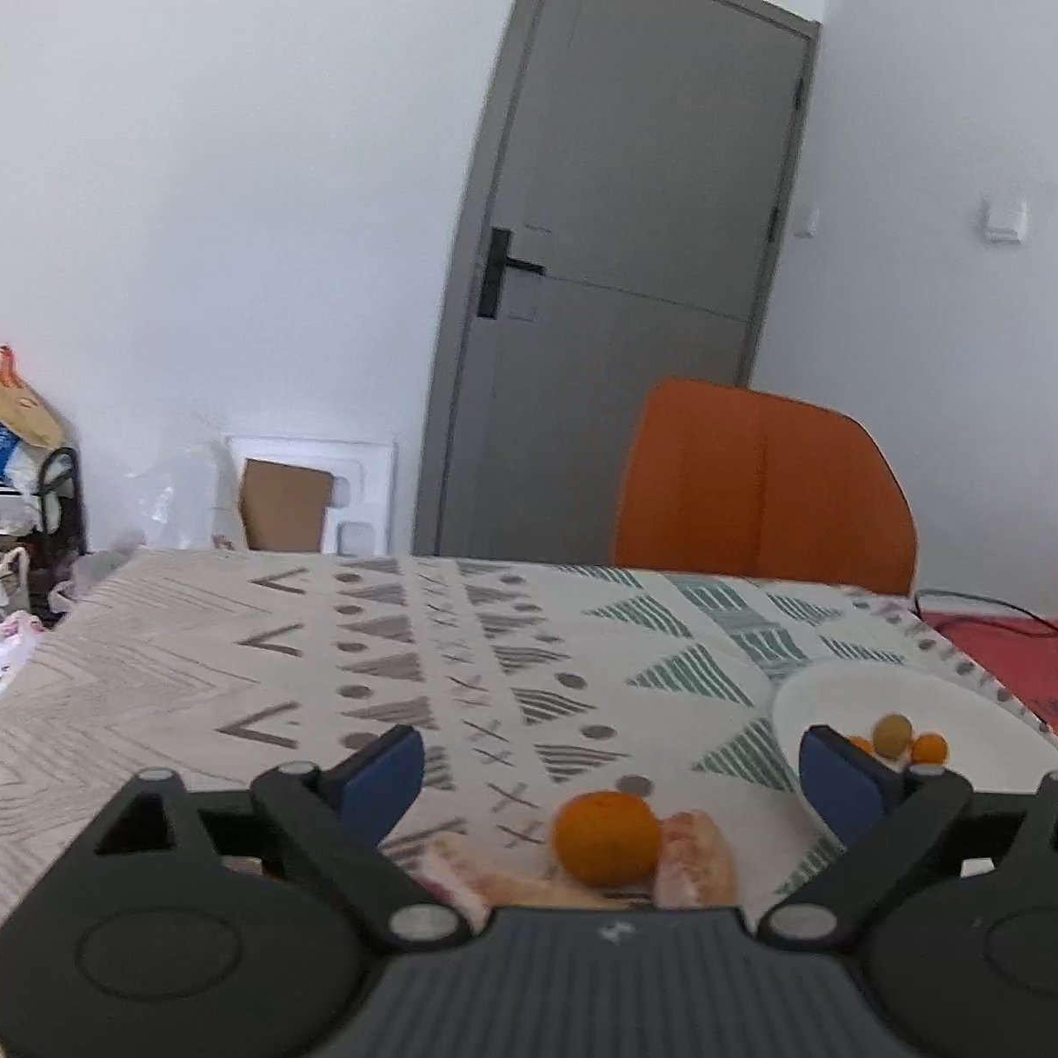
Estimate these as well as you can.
<question>From where this photo was taken, how far away is the mandarin?</question>
<answer>~9 in</answer>
<question>In this image, is the mandarin narrower than 0.88 in? (Y/N)</question>
<answer>N</answer>
